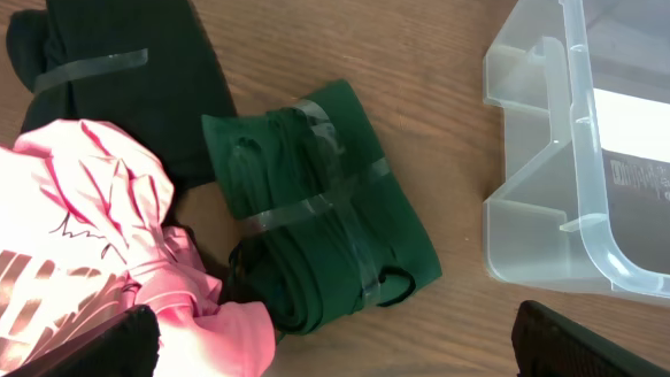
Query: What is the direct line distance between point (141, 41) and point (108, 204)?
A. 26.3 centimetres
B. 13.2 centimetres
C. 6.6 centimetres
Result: B
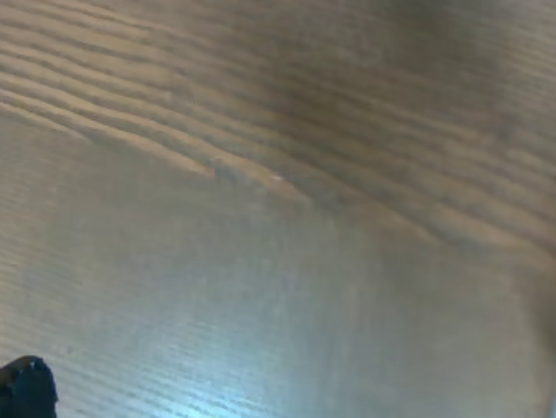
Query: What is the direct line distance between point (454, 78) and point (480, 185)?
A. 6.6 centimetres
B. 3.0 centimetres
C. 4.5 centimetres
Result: A
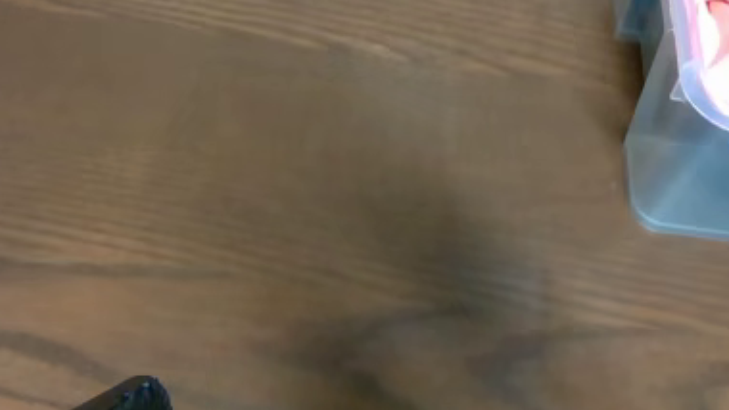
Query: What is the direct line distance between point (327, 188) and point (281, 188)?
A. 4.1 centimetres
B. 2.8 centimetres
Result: B
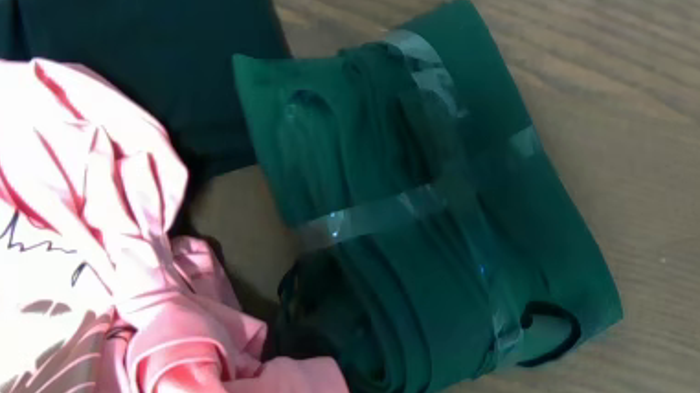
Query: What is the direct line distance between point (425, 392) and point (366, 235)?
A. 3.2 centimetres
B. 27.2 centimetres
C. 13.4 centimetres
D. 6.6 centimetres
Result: D
